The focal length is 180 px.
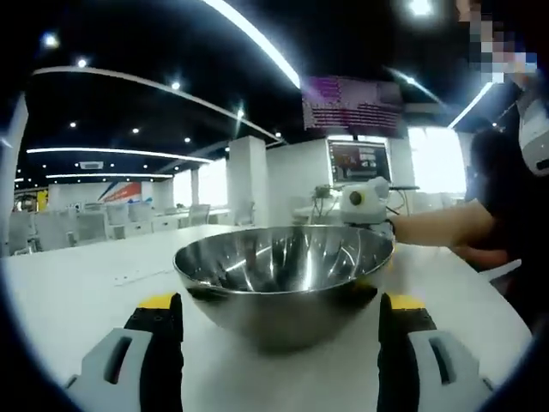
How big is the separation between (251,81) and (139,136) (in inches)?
123.42

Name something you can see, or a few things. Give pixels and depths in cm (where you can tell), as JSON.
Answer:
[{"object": "stainless steel bowl", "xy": [284, 279], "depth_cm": 21.6}, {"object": "hanging screen", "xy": [356, 106], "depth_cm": 78.1}, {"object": "white worktop", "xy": [69, 293]}]

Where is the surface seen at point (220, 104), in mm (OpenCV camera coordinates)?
(-1191, -2088, 2970)

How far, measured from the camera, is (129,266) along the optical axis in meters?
0.318

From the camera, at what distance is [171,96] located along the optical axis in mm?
2281

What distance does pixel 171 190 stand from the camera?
5.110m

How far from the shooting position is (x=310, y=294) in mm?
74

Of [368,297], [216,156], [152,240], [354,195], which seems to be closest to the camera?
[368,297]

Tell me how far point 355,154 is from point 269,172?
4.336 metres

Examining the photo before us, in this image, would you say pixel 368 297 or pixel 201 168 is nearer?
pixel 368 297

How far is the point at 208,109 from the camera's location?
9.824 feet

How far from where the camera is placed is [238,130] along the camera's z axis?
4.175 meters

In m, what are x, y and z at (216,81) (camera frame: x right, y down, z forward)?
(-1.075, -2.157, 2.334)

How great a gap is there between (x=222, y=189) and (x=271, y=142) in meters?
1.923

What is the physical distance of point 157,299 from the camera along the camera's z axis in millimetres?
83

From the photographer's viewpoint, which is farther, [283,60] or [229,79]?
[229,79]

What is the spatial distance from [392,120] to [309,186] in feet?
12.683

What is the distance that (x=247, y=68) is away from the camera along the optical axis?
2138 mm
